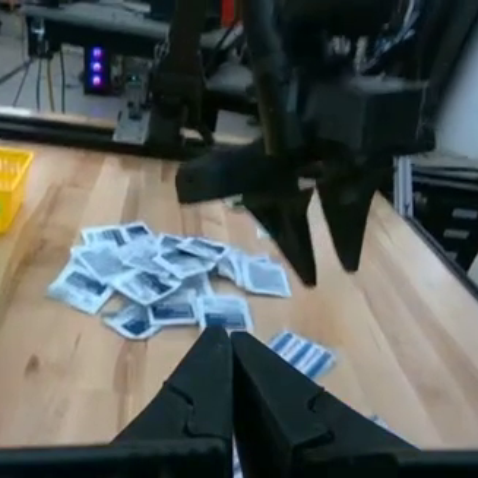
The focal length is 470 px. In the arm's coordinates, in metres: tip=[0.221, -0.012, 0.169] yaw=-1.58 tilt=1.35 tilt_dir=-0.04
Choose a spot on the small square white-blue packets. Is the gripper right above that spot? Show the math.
Small square white-blue packets: at (157, 281)
Where the gripper would land: below the picture
Offset right in the picture ≈ -0.017 m
Offset up in the picture ≈ 0.249 m
Picture right, in the arm's axes = (cos(yaw), sin(yaw)) = (cos(-1.58), sin(-1.58)) = (-0.009, -1.000)
Picture up, in the arm's axes = (-sin(yaw), cos(yaw)) = (1.000, -0.009)
Move = offset right * picture right + offset up * picture up = -0.017 * (-0.009, -1.000) + 0.249 * (1.000, -0.009) = (0.249, 0.015) m
Target = tip + move = (0.221, -0.012) + (0.249, 0.015) = (0.470, 0.003) m
Distance to move = sqrt(0.249^2 + 0.015^2) = 0.249 m
Lined up (within 0.02 m)? 0.249 >= 0.02, so no
